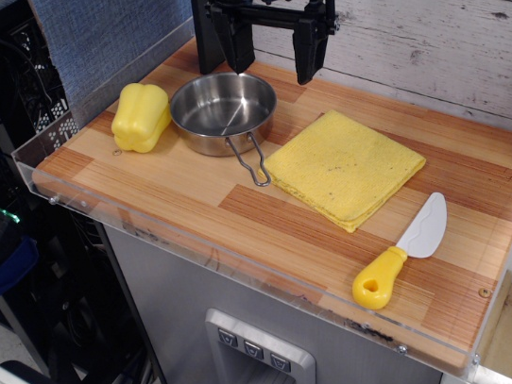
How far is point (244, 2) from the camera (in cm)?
41.4
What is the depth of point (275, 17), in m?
0.393
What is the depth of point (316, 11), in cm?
37.7
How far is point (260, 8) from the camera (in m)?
0.402
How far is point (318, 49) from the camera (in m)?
0.412
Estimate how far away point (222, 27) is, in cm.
40.7
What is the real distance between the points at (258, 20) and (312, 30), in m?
0.046
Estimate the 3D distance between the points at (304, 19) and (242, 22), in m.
0.056
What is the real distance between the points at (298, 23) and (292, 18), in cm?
1.3
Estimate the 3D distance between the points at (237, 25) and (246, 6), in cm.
1.5
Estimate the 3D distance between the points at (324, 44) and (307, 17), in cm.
3.5
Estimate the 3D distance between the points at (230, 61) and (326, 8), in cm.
8.9
